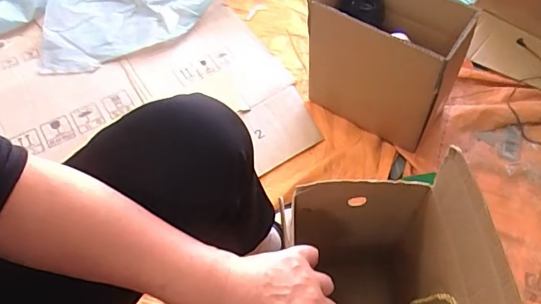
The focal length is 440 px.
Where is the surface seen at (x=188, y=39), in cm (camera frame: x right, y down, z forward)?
(-19.9, -27.6, 108.0)

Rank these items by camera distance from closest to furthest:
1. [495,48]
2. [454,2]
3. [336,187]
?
1. [336,187]
2. [454,2]
3. [495,48]

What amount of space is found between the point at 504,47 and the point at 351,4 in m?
0.471

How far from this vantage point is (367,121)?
90.1 centimetres

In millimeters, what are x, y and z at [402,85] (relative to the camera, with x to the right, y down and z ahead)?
(240, -121, 784)

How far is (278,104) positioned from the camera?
3.171 feet

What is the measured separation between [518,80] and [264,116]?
0.576m

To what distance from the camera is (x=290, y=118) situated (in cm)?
94.2

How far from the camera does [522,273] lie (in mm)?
750

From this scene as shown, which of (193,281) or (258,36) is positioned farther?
(258,36)

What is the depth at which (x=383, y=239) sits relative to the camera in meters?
0.575

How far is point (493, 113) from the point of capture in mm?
901

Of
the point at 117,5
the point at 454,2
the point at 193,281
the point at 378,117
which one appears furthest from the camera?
the point at 117,5

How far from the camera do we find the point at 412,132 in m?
0.854

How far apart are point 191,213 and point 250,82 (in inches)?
25.78

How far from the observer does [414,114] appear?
2.697 feet

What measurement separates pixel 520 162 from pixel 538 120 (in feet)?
0.380

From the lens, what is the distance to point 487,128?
0.902 metres

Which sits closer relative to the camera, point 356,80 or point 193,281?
point 193,281

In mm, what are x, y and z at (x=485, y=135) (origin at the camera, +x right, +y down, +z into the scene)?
(452, -35, 898)

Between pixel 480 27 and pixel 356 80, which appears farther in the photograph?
pixel 480 27

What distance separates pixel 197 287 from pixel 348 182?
0.186 m

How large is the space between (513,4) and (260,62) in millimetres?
676
